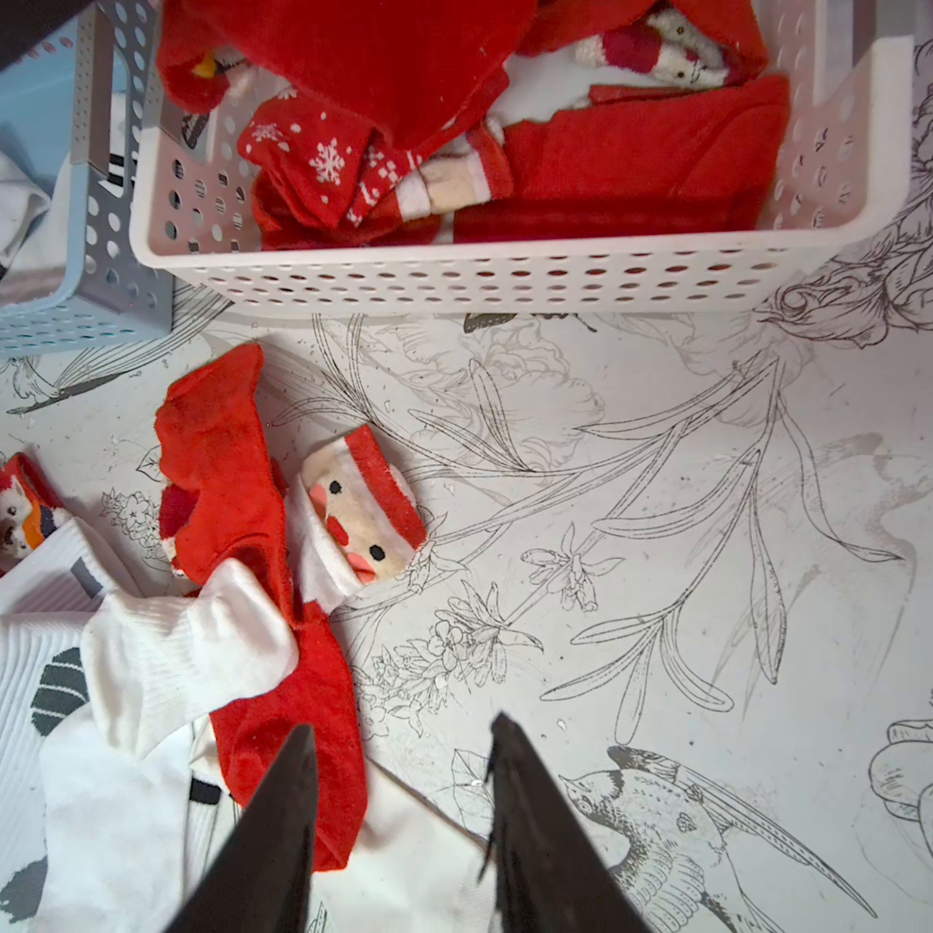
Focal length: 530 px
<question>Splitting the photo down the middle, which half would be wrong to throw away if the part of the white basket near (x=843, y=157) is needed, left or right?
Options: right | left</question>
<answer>right</answer>
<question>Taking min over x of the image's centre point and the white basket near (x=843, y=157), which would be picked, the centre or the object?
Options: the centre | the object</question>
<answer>the centre</answer>
